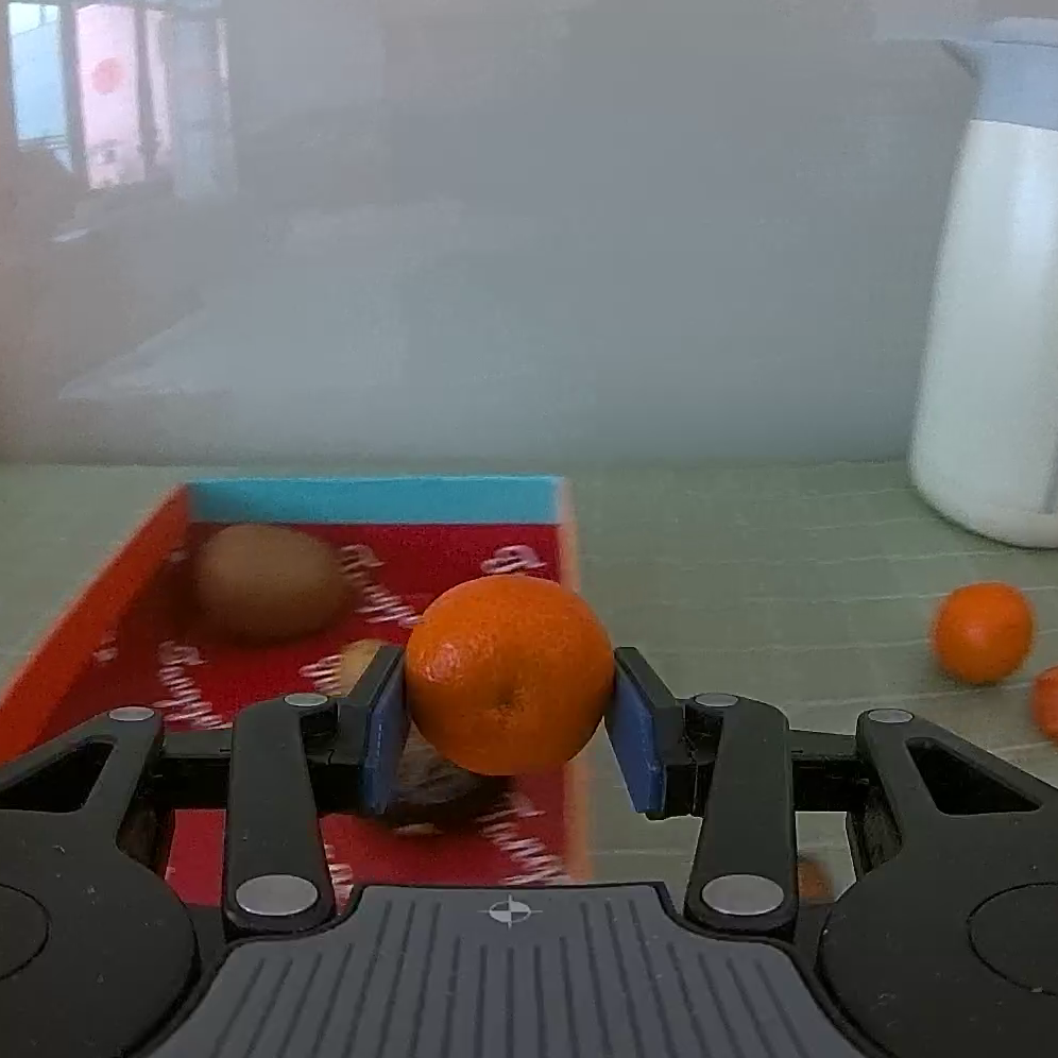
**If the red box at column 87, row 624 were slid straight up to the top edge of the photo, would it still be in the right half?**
No.

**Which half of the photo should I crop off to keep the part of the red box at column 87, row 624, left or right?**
Right.

